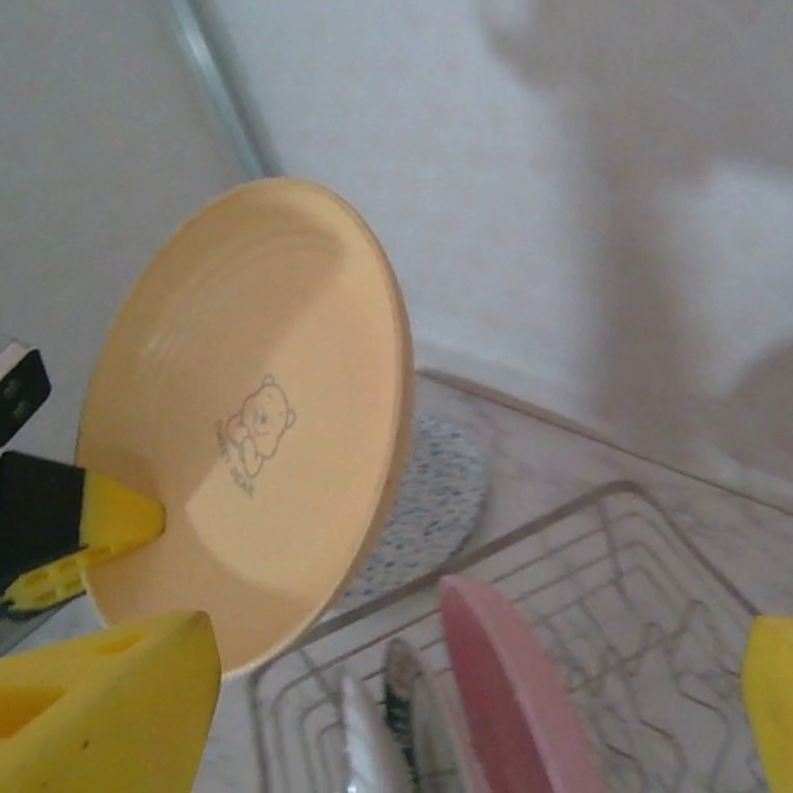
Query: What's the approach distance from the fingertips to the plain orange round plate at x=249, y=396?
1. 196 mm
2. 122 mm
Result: 1
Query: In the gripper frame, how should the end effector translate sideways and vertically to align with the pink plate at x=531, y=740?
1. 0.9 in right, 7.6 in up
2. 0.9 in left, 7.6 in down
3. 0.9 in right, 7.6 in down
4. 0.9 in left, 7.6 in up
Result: 3
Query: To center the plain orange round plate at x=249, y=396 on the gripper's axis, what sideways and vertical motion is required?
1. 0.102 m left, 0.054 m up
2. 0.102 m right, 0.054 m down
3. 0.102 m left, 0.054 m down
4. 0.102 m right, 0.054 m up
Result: 3
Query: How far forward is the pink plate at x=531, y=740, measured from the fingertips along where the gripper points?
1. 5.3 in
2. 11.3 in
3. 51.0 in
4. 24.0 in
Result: 1
